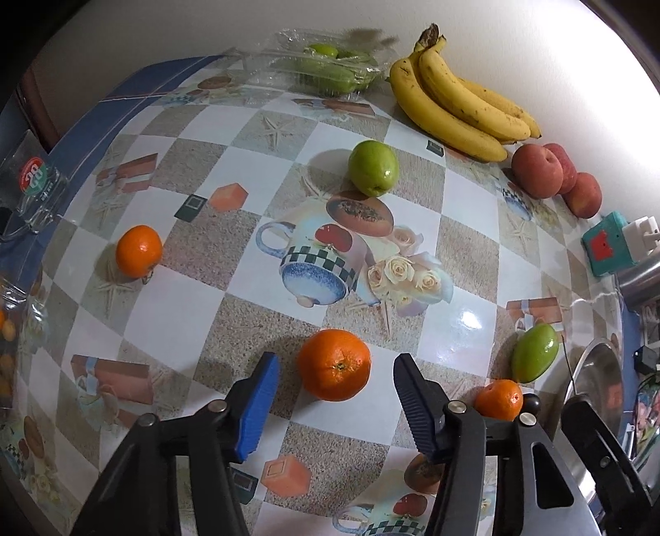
- How far away does the surface at column 168, row 161 sit from the point where this was shot? Don't use digits.
- eighteen centimetres
- Find the depth of the surface at column 352, row 432. Don't use digits.
- fourteen centimetres
- How far back from the lens is the surface at column 532, row 181? Don't use digits.
- twenty-two centimetres
